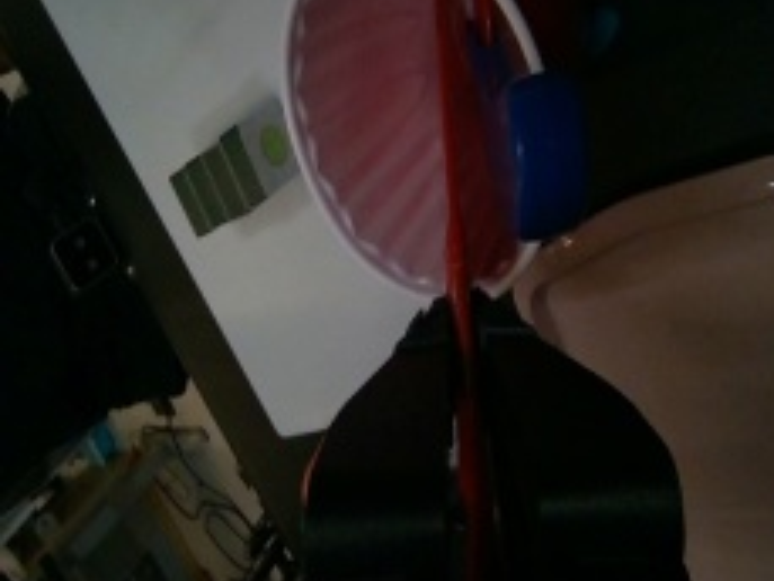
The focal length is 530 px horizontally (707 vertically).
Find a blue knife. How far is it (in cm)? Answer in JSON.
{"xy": [532, 136], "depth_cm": 10.6}
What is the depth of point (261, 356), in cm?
47.2
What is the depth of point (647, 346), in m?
0.285
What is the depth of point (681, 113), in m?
0.236
